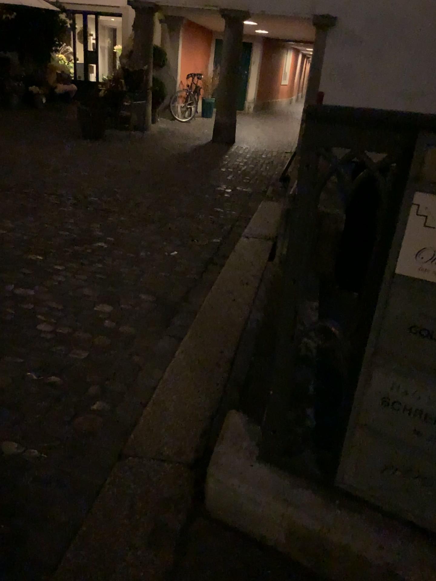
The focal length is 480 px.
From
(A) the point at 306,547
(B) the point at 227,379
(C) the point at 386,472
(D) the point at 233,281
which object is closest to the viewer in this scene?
(C) the point at 386,472

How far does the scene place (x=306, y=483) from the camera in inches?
54.0

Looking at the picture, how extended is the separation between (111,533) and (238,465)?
0.42 meters

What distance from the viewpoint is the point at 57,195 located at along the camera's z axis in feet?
15.8

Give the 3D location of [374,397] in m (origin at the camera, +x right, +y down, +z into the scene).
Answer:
(0.38, 0.28, 1.17)

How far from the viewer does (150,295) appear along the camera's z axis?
305 centimetres

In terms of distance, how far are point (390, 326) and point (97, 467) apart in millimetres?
1164

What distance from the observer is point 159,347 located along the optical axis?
8.13ft

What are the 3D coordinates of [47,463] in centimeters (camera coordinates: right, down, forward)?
(-60, 63, 170)

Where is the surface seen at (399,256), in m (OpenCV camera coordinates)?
(0.39, -0.06, 1.03)

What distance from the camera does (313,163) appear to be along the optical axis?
1.14 meters

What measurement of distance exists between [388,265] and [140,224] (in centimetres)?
349

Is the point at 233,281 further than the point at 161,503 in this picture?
Yes

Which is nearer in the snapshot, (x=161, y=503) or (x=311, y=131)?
(x=311, y=131)

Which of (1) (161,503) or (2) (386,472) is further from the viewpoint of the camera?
(1) (161,503)

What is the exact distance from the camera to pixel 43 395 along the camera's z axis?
80.3 inches

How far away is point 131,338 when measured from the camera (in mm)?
2533

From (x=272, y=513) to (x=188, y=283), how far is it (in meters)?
2.10

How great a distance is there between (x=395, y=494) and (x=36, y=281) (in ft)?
8.08

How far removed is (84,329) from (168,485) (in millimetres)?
1190

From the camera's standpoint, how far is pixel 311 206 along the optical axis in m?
1.20

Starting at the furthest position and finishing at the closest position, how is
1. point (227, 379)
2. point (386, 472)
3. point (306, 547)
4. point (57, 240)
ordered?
point (57, 240) → point (227, 379) → point (306, 547) → point (386, 472)

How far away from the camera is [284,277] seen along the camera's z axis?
49.7 inches
